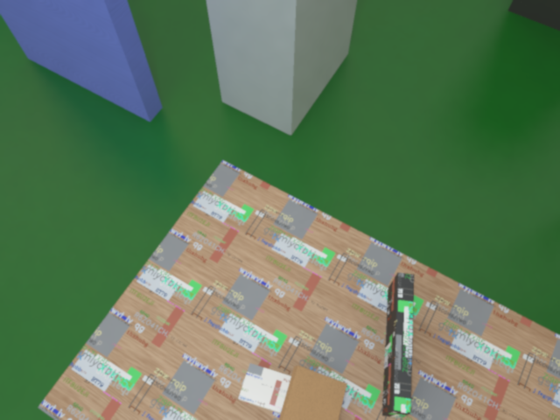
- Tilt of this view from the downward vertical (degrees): 26
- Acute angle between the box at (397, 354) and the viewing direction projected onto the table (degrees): 8
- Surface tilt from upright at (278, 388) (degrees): 90
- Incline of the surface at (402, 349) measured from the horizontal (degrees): 0
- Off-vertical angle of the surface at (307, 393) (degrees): 74
